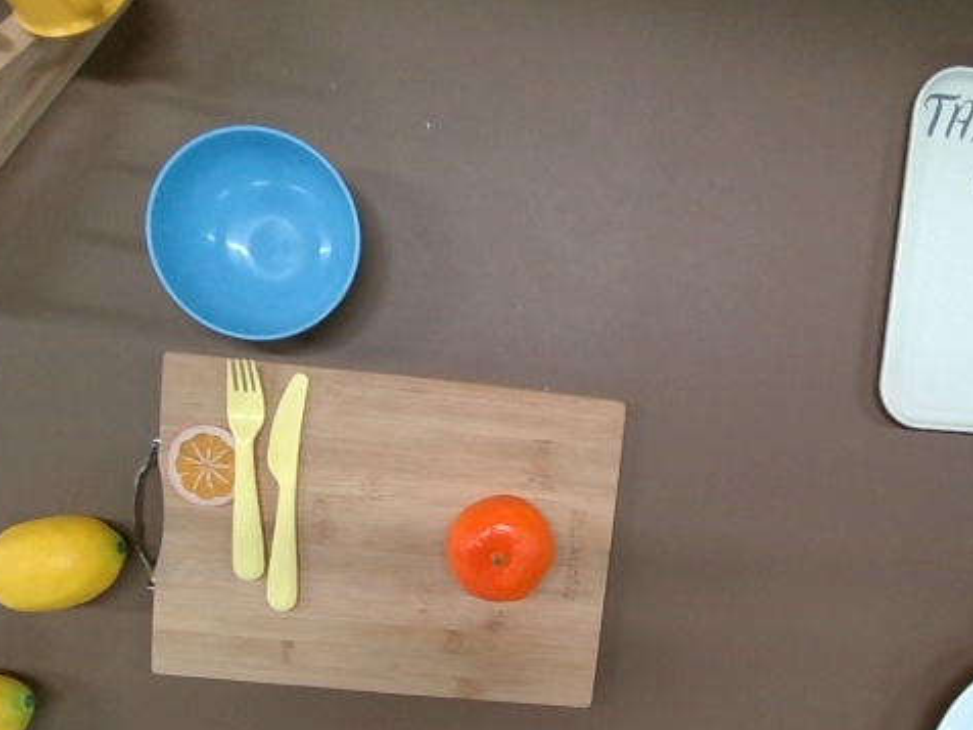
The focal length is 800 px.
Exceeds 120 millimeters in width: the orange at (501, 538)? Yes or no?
no
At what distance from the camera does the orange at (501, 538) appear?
The distance from the camera to the orange at (501, 538) comes out to 539 millimeters.
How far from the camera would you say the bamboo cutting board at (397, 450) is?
Seen from the camera, the bamboo cutting board at (397, 450) lies at a depth of 581 millimeters.
